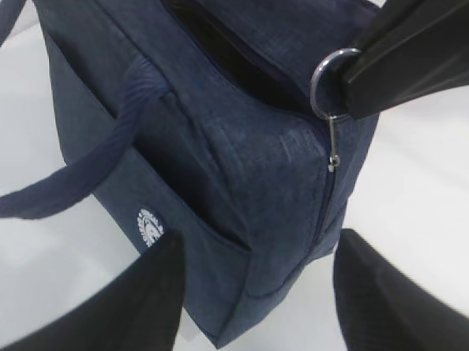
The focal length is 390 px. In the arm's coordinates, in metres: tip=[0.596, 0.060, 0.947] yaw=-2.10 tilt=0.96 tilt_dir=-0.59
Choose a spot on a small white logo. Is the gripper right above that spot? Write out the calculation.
Small white logo: at (150, 226)
Going straight down, the gripper lands at: (239, 329)
Gap right in the image ≈ -0.054 m
Gap up in the image ≈ 0.051 m
Image right, in the arm's axes = (cos(yaw), sin(yaw)) = (cos(-2.10), sin(-2.10)) = (-0.505, -0.863)
Image up, in the arm's axes = (-sin(yaw), cos(yaw)) = (0.863, -0.505)
Move = gap right × image right + gap up × image up = -0.054 × (-0.505, -0.863) + 0.051 × (0.863, -0.505) = (0.071, 0.021) m
New position = tip + move = (0.596, 0.060) + (0.071, 0.021) = (0.667, 0.081) m
Distance to move = √(0.071² + 0.021²) = 0.074 m
Lined up (within 0.02 m)? 0.074 ≥ 0.02, so no
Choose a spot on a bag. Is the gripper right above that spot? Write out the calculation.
Bag: at (181, 76)
Going straight down, the gripper lands at: (239, 329)
Gap right in the image ≈ -0.031 m
Gap up in the image ≈ 0.071 m
Image right, in the arm's axes = (cos(yaw), sin(yaw)) = (cos(-2.10), sin(-2.10)) = (-0.505, -0.863)
Image up, in the arm's axes = (-sin(yaw), cos(yaw)) = (0.863, -0.505)
Move = gap right × image right + gap up × image up = -0.031 × (-0.505, -0.863) + 0.071 × (0.863, -0.505) = (0.077, -0.009) m
New position = tip + move = (0.596, 0.060) + (0.077, -0.009) = (0.673, 0.051) m
Distance to move = √(0.077² + (-0.009)²) = 0.078 m
Lined up (within 0.02 m)? 0.078 ≥ 0.02, so no
